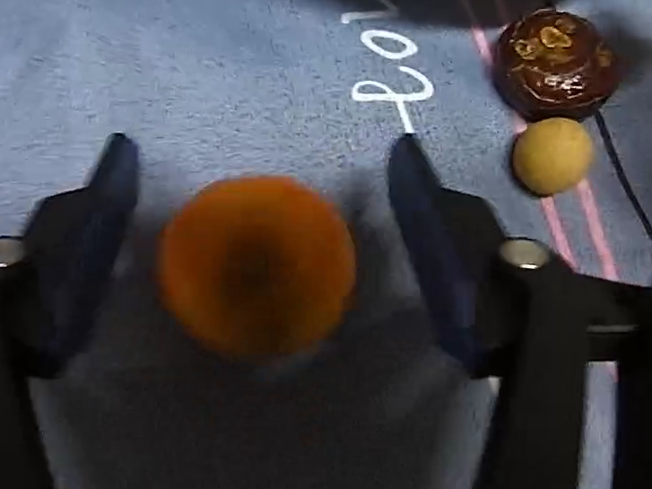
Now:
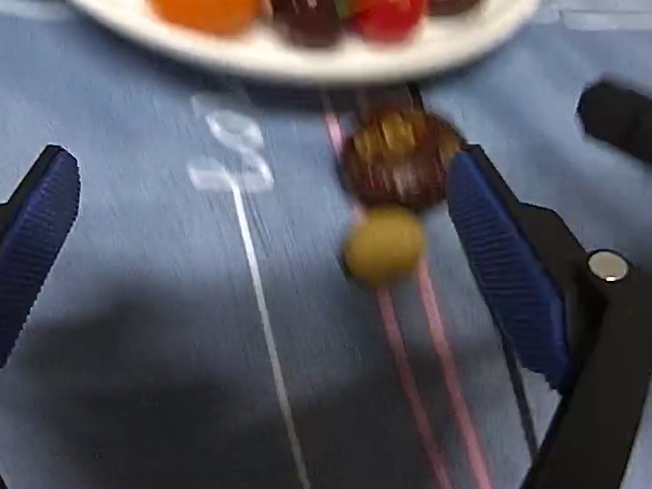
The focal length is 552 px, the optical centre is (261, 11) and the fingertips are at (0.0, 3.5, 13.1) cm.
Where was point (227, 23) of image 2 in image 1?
out of view
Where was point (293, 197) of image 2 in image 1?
[455, 107]
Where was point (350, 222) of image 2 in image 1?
[513, 131]
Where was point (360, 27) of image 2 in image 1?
out of view
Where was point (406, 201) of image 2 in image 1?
[571, 107]
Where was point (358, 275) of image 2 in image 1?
[528, 186]
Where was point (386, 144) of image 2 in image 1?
[547, 49]
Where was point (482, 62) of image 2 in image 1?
out of view
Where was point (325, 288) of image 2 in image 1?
[495, 202]
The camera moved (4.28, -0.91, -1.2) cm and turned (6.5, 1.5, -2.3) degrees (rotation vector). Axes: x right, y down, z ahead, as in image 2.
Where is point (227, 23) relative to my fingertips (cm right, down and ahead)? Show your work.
In image 1: out of view, so can't triangulate
Depth by eye ≈ 17.9 cm
Right of the camera = (x - centre x) × depth / focal length = (227 - 261) × 17.9 / 552 = -1.1 cm
Down from the camera = (y - centre y) × depth / focal length = (23 - 11) × 17.9 / 552 = 0.4 cm
Offset = (right, down, depth) - fingertips = (-1.1, 0.4, 17.9) - (0.0, 3.5, 13.1) = (-1.1, -3.1, 4.8) cm
Between the fingers? no
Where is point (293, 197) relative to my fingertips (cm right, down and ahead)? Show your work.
In image 1: (455, 107)
Lens distortion: small
With the camera's turn undone = (455, 107) rotated by (-6.5, -1.5, 2.3) degrees = (439, 180)
Disparity in x = 439 - 293 = 146 px
Pixels from centre = 439 - 261 = 178 px
Depth = (focal length × move right - pixels from centre × move ahead) / disparity = (552 × 4.28 - 178 × (-1.2)) / 146 = (2362.56 - (-213.6)) / 146 = 2576.16 / 146 = 17.6 cm
Right of the camera ≈ 1.1 cm
Down from the camera ≈ 6.2 cm
Offset = (right, down, depth) - fingertips = (1.1, 6.2, 17.6) - (0.0, 3.5, 13.1) = (1.1, 2.7, 4.5) cm
Between the fingers? no
